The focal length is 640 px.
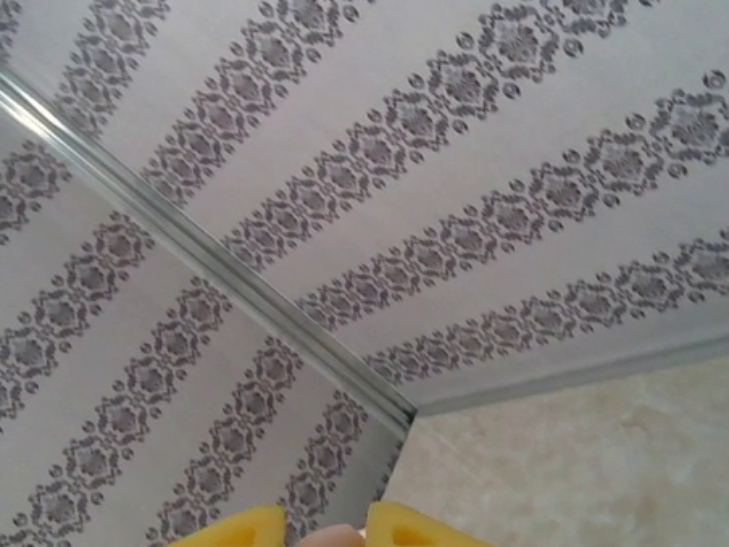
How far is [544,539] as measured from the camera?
1.967ft

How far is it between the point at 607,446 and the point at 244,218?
49.0 centimetres

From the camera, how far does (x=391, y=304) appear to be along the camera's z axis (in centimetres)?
81.1

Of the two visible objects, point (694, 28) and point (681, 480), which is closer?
point (694, 28)

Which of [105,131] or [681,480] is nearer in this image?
[681,480]

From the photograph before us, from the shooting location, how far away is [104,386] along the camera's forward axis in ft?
2.434

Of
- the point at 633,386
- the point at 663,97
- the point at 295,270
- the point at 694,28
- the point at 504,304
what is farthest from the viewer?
the point at 295,270

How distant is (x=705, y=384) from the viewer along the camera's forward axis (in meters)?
0.588

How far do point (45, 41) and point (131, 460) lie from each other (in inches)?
19.55

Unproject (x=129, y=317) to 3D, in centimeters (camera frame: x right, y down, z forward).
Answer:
(-29.9, 5.5, 78.7)

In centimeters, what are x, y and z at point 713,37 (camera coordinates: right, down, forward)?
(23.5, -15.8, 44.7)

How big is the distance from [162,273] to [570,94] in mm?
552

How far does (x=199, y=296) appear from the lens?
853 millimetres

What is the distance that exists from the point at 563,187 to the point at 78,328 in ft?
1.861

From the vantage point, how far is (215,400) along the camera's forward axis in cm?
82.2

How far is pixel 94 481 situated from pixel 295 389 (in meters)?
0.299

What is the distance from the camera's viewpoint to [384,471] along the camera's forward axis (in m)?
0.947

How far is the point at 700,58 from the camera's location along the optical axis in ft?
1.505

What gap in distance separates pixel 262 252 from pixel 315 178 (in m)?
0.181

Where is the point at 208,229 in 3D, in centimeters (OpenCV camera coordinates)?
(-21.2, -5.9, 85.5)

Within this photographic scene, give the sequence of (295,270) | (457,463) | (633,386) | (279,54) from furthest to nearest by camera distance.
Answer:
(295,270) → (457,463) → (633,386) → (279,54)

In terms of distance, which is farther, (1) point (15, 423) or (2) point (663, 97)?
(1) point (15, 423)

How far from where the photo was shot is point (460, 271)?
717 mm
